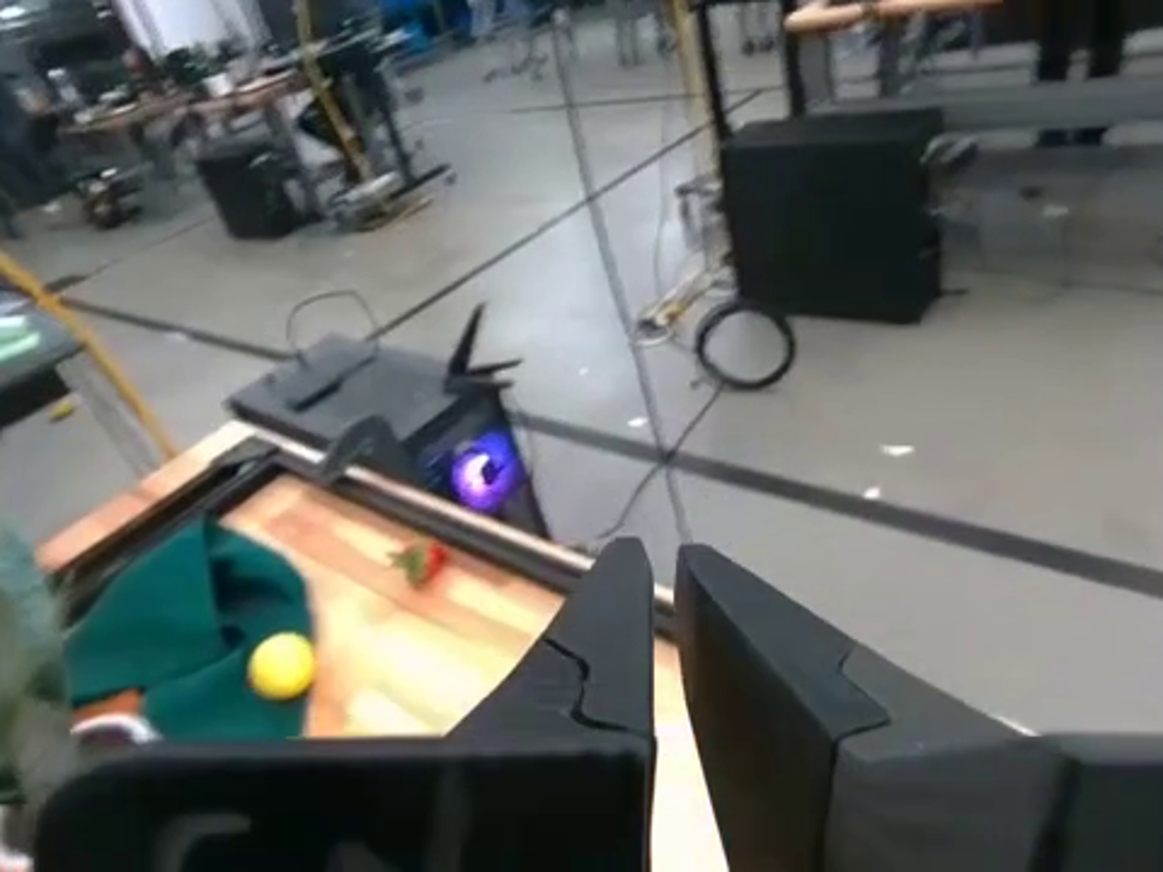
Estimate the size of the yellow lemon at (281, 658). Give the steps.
True size ≈ 4.5 cm
Edge pixels: (281, 633), (281, 698)
Apparent size = 698 − 633 = 65 px
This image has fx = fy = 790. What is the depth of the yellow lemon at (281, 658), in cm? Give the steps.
Depth = focal length × true size / apparent size = 790 × 4.5 / 65 = 54.7 cm
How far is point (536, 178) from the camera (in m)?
4.576
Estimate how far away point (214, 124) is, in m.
4.896
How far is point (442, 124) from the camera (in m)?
5.951
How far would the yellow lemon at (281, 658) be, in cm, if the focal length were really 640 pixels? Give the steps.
Depth = focal length × true size / apparent size = 640 × 4.5 / 65 = 44.3 cm
